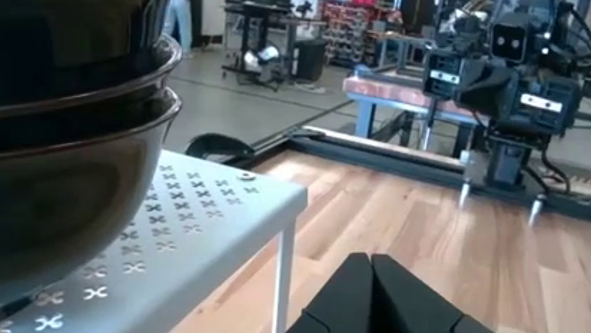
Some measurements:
At what distance from the camera does the spot at 299,269 appear?
[A] 172 cm [B] 24 cm [C] 89 cm [D] 46 cm
D
Along the viewing direction, how far away is the spot at 492,300?
[A] 44 cm [B] 25 cm
A
Which of the spot at 408,285 and the spot at 487,279 is the camera farther from?
[A] the spot at 408,285 [B] the spot at 487,279
B
distance camera the spot at 494,36
[A] 16 cm [B] 29 cm [C] 8 cm [D] 54 cm
D
What depth does the camera see the spot at 398,239 at?
[A] 116 cm [B] 246 cm [C] 26 cm [D] 55 cm
D
How far are the spot at 408,285 and the spot at 492,300 from each other?
[A] 41 cm [B] 20 cm [C] 83 cm
A
Distance of the spot at 537,262 from the lens?
[A] 25 cm [B] 52 cm
B
